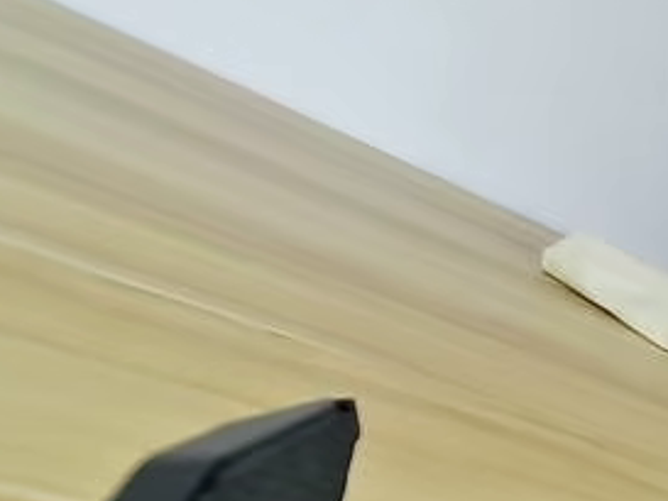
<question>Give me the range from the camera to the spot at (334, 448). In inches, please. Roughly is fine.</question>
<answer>Approximately 4 in.</answer>
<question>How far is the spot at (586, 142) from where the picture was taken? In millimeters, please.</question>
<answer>Roughly 618 mm.</answer>
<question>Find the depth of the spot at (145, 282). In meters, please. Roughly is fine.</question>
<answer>0.25 m or so.</answer>
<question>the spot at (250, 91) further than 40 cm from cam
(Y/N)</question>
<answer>Y.</answer>
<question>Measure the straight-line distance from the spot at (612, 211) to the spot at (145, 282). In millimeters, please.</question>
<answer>Best guess: 496 mm.</answer>
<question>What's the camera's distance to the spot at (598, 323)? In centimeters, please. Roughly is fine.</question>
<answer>Looks like 46 cm.</answer>
